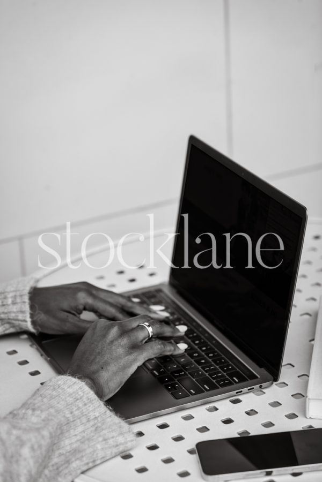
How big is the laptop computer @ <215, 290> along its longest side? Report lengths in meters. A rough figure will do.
0.3
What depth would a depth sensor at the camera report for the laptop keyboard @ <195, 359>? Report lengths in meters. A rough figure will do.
1.2
